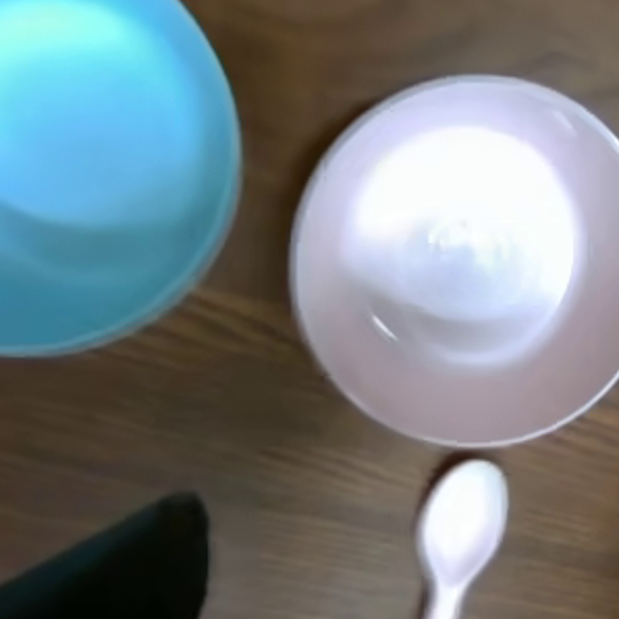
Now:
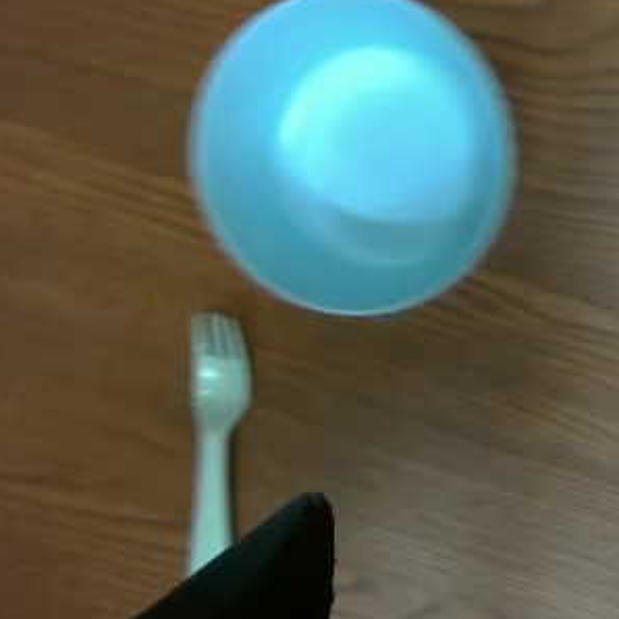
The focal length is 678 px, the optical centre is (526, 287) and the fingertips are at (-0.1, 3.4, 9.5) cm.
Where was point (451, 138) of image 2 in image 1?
[168, 122]
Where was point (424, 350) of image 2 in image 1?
[133, 387]
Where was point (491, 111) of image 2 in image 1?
[222, 90]
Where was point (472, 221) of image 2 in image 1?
[196, 228]
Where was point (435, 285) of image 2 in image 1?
[145, 309]
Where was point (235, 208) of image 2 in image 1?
out of view
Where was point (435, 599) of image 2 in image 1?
out of view
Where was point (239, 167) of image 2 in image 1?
out of view
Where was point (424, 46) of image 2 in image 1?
[129, 0]
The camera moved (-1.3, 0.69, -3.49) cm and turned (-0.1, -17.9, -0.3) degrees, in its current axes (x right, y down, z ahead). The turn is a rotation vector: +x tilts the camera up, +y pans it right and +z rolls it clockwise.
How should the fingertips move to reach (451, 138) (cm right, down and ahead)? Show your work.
Same point in image 1: (168, 122)
Lens distortion: small
Corrected for the turn = (168, 122) rotated by (0.1, 17.9, 0.3) degrees = (408, 136)
Parallax in x = 408 − 451 = -43 px
Pixels from centre = 408 − 526 = -118 px
Depth = (focal length × move right − pixels from centre × move ahead) / parallax = (678 × (-1.3) − (-118) × (-3.49)) / (-43) = (-881.4 − 411.82) / (-43) = -1293.22 / (-43) = 30.1 cm
Right of the camera = (x − centre x) × depth / focal length = (451 − 526) × 30.1 / 678 = -3.3 cm
Down from the camera = (y − centre y) × depth / focal length = (138 − 287) × 30.1 / 678 = -6.6 cm
From the fingertips = (right, down, depth) − fingertips = (-3.3, -6.6, 30.1) − (-0.1, 3.4, 9.5) = (-3.2, -10.0, 20.6) cm
Would the fingertips close on that exact spot? no
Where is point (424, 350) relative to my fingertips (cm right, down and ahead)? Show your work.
Same point in image 1: (133, 387)
Lens distortion: small
Corrected for the turn = (133, 387) rotated by (0.1, 17.9, 0.3) degrees = (379, 373)
Parallax in x = 379 − 424 = -45 px
Pixels from centre = 379 − 526 = -147 px
Depth = (focal length × move right − pixels from centre × move ahead) / parallax = (678 × (-1.3) − (-147) × (-3.49)) / (-45) = (-881.4 − 513.03) / (-45) = -1394.43 / (-45) = 31.0 cm
Right of the camera = (x − centre x) × depth / focal length = (424 − 526) × 31.0 / 678 = -4.7 cm
Down from the camera = (y − centre y) × depth / focal length = (350 − 287) × 31.0 / 678 = 2.9 cm
From the fingertips = (right, down, depth) − fingertips = (-4.7, 2.9, 31.0) − (-0.1, 3.4, 9.5) = (-4.6, -0.5, 21.5) cm
Would the fingertips close on that exact spot? no
